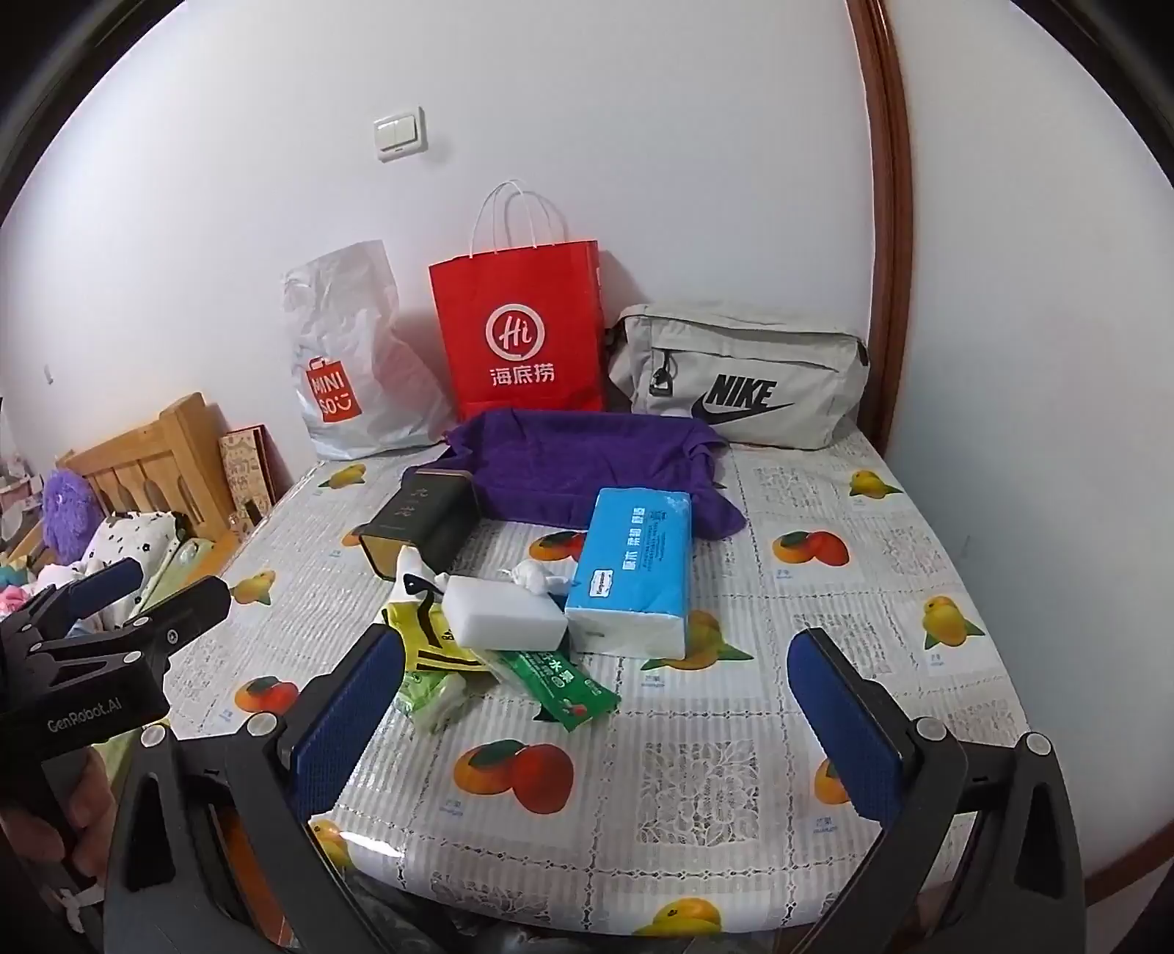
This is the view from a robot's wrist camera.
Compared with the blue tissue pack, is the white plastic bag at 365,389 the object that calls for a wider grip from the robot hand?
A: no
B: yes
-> B: yes
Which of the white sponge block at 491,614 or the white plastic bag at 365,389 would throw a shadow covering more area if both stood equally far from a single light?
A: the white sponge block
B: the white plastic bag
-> B: the white plastic bag
